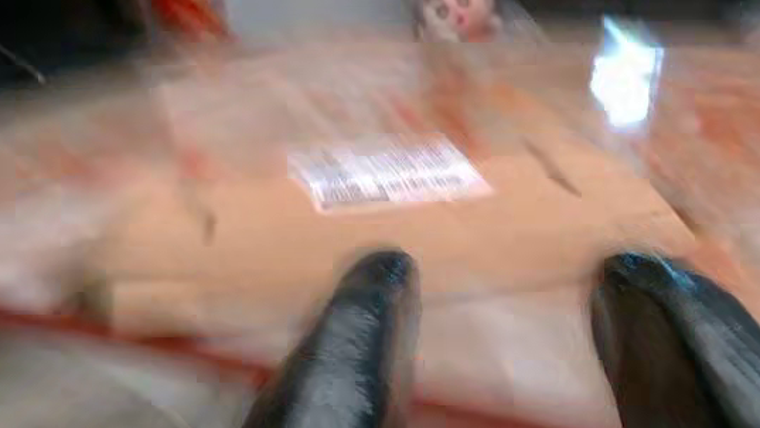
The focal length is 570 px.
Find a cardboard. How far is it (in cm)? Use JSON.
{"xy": [211, 257], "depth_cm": 26.6}
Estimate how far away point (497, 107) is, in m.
0.546
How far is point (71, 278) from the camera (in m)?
0.270
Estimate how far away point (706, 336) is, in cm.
6.5
